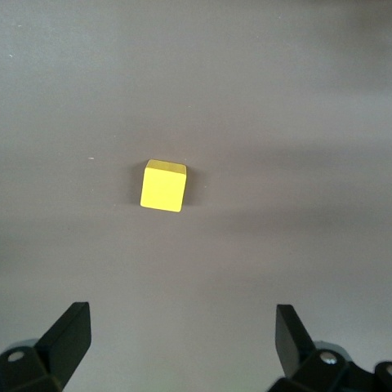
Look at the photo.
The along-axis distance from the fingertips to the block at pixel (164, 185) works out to 22 centimeters.
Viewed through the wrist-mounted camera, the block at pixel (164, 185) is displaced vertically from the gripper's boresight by 5 centimeters up.
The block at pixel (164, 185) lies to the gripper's left.
